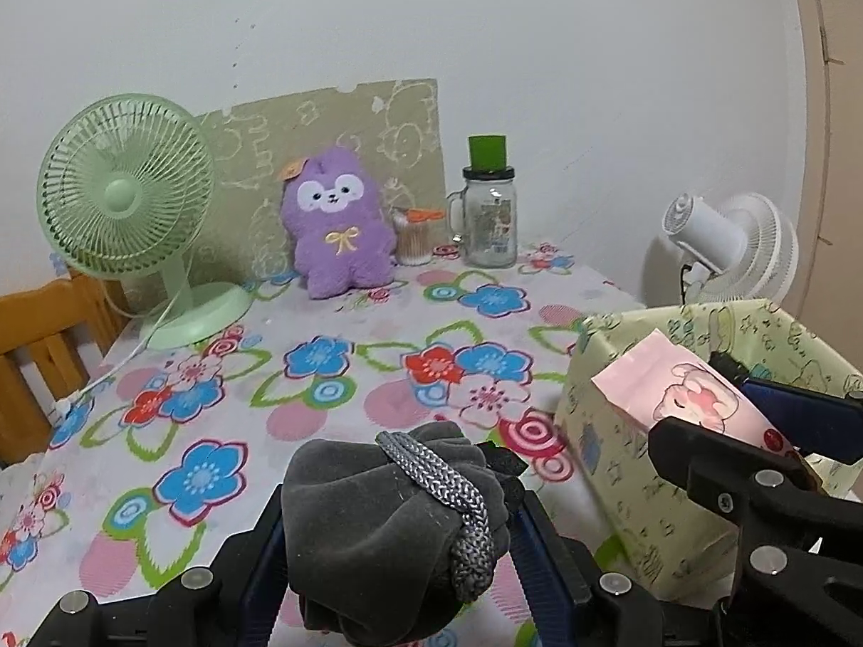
- What's the plush toy's width, in centimeters?
= 12.7
- At what distance from the camera does the green desk fan appear, in centimeters?
= 35.4
- Between the grey pouch and the plush toy, which is nearer the lens?
= grey pouch
